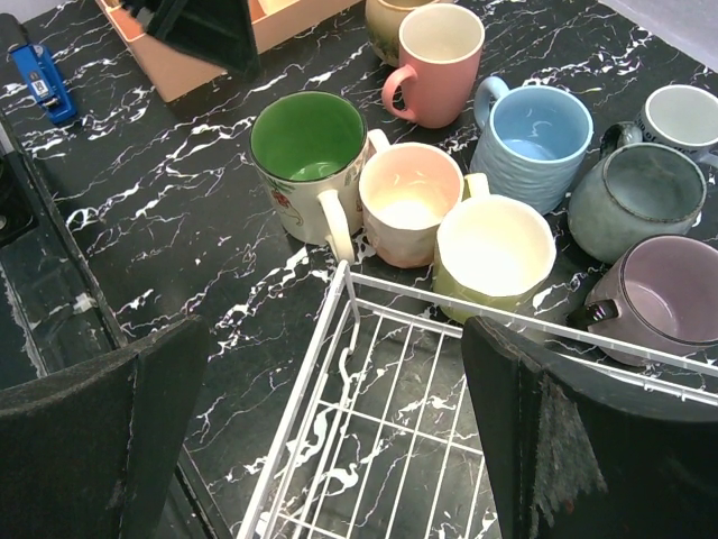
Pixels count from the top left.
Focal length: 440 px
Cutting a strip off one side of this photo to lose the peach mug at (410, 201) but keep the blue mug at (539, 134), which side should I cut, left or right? left
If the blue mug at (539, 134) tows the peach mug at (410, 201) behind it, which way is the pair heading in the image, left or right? right
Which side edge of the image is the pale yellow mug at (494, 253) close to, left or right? right
